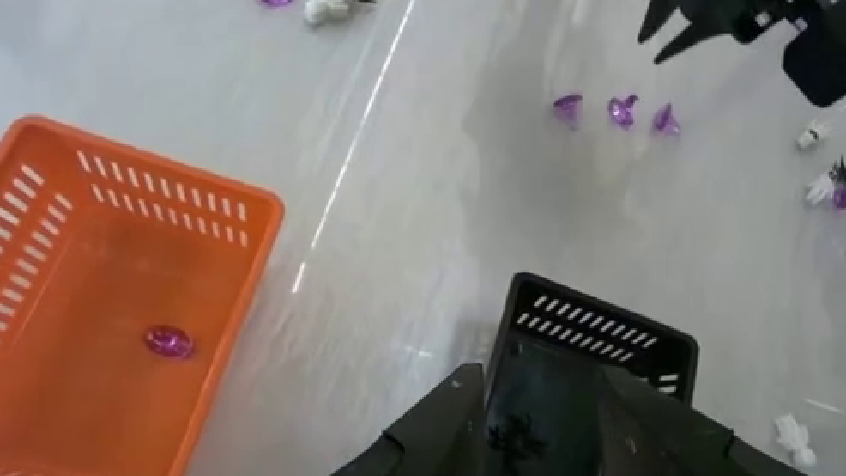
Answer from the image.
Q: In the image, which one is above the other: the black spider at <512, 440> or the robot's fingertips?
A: The robot's fingertips appear above the black spider at <512, 440> in the image.
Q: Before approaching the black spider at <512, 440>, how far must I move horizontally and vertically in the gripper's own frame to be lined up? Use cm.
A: It's 0.1 cm to the right and 13.0 cm down.
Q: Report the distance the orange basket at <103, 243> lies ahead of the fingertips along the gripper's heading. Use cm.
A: 17.3 cm in the pointing direction.
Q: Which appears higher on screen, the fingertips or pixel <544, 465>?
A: The fingertips are higher in the image.
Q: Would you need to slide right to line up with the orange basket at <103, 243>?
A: no
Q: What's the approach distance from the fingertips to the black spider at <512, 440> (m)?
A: Approx. 0.171 m.
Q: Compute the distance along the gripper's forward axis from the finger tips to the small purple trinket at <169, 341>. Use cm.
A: The small purple trinket at <169, 341>: 15.2 cm.
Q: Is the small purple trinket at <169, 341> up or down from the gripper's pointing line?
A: It's down in the gripper's frame.
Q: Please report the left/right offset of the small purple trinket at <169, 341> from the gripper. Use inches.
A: From here, 6.7 in to the left.
